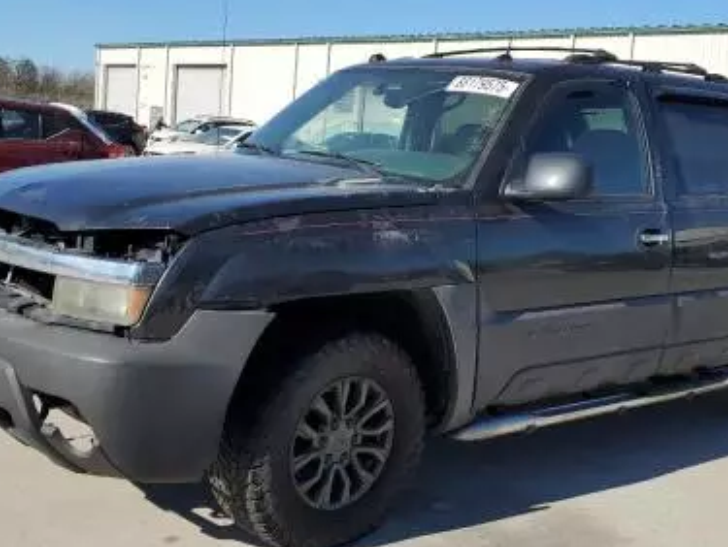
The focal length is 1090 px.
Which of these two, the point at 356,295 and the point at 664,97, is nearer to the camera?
the point at 356,295

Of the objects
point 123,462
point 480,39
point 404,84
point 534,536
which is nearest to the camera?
point 123,462

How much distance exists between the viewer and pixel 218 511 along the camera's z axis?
14.2 ft

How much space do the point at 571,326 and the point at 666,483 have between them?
1071 mm

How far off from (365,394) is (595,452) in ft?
6.32

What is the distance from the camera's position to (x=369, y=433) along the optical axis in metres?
3.99

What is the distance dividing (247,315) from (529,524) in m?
1.62

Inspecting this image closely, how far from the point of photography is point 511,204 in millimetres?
4305

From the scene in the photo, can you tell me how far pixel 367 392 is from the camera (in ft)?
12.9

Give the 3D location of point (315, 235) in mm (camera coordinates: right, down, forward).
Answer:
(-163, -128, 3710)

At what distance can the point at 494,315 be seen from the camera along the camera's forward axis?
13.8 feet

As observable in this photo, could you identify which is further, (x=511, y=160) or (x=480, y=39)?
(x=480, y=39)

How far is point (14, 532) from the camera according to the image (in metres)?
4.06

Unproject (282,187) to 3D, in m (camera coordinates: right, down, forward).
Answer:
(-0.29, -0.31, 3.97)

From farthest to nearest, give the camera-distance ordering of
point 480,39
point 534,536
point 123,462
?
point 480,39 → point 534,536 → point 123,462

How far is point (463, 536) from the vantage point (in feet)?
13.9

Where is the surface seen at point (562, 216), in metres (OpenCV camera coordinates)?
(0.82, -0.24, 4.47)

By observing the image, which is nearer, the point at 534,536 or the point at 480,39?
the point at 534,536

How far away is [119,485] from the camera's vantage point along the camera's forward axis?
4.59 m

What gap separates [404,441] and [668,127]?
85.3 inches

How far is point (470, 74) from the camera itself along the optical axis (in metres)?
4.86

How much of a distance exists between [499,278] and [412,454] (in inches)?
30.0

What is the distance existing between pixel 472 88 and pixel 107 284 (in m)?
2.00
